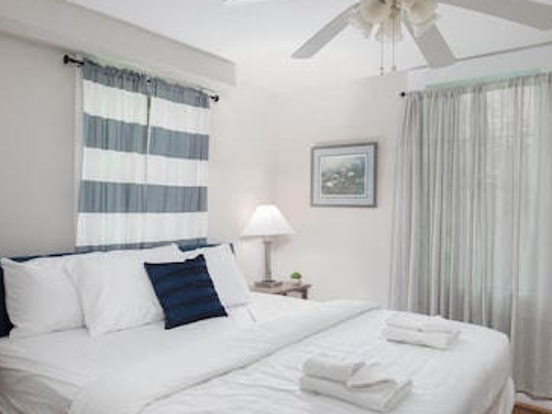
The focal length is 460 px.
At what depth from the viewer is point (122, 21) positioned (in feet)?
9.71

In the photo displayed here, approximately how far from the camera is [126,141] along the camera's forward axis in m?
3.24

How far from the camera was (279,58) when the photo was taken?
141 inches

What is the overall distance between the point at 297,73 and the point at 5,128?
2.30 m

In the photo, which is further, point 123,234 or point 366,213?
point 366,213

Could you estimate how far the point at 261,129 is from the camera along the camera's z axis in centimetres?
450

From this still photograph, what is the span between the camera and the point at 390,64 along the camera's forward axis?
12.2 ft

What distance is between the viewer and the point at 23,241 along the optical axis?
277 cm

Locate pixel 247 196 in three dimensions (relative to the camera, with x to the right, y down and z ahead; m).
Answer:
(-0.27, -0.10, 4.37)

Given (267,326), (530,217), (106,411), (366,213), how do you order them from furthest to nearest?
(366,213) → (530,217) → (267,326) → (106,411)

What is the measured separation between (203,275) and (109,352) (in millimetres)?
870

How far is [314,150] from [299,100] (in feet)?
1.78

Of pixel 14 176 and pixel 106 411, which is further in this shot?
pixel 14 176

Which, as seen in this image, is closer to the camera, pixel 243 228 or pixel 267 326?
pixel 267 326

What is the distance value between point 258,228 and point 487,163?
1.91m

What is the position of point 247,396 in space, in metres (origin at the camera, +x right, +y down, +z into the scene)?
(-0.10, 0.67, 1.63)

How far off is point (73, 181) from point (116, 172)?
0.29 m

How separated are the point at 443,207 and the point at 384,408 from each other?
7.75 feet

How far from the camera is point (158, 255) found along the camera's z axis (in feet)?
9.78

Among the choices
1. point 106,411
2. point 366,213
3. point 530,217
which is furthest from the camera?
point 366,213

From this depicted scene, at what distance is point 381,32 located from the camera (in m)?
1.97

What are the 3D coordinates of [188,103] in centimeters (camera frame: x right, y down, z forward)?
(-70, -83, 369)

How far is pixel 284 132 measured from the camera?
4623 mm
